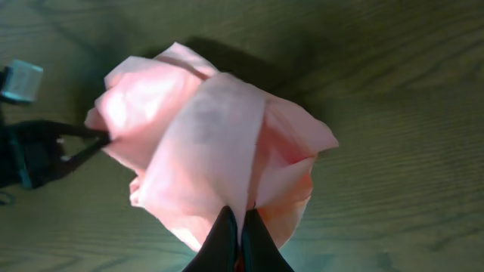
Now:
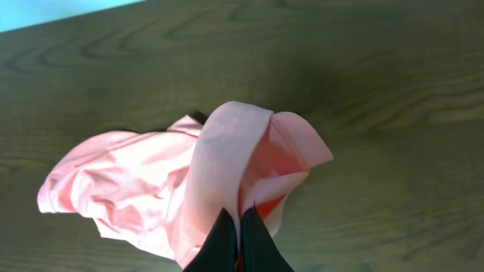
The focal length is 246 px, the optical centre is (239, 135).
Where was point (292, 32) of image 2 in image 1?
out of view
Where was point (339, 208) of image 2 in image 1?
[354, 189]
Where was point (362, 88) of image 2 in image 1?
[389, 33]
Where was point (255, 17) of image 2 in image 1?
out of view
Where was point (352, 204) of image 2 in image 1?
[370, 184]
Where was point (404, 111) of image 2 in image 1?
[447, 62]
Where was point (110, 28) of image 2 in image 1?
out of view
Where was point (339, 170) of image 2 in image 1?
[356, 143]
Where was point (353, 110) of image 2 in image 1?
[376, 64]
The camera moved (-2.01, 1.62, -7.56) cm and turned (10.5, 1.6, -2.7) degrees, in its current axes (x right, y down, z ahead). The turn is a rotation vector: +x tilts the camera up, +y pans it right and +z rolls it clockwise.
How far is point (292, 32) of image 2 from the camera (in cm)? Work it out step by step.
Same point in image 1: out of view, so can't triangulate
Depth by eye ~ 43.7 cm
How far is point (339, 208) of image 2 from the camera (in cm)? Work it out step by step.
Same point in image 1: (354, 189)
Lens distortion: small
Corrected for the turn = (354, 189) rotated by (-10.5, -1.6, 2.7) degrees = (349, 243)
Shift in y = 243 - 208 = 35 px
Pixels from centre = 243 - 135 = 108 px
Depth = (focal length * move down - pixels from centre * move ahead) / shift = (246 * 1.62 - 108 * (-7.56)) / 35 = (398.52 - (-816.48)) / 35 = 1215 / 35 = 34.7 cm
